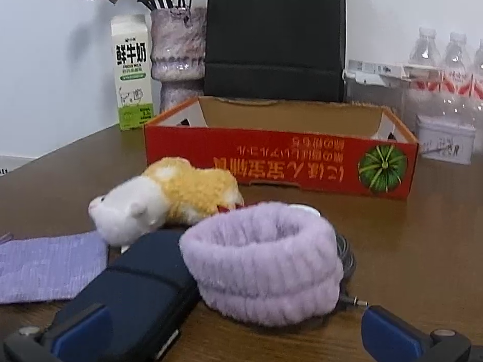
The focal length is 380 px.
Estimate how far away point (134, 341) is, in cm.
19.9
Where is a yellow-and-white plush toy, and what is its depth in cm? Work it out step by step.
Position in the image: (165, 197)
Endpoints: (93, 223), (230, 171)
Span in the image = √((230 - 93)² + (223 - 171)²) = 147 px
True span ≈ 13.0 cm
Depth = focal length × true span / span in the image = 380 × 13.0 / 147 = 33.6 cm
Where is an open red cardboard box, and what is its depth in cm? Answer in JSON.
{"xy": [279, 158], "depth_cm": 43.1}
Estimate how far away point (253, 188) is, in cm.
45.1
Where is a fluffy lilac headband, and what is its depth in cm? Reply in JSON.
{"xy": [263, 261], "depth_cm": 20.1}
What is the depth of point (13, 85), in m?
1.005
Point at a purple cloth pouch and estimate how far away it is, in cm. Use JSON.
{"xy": [31, 269], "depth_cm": 28.8}
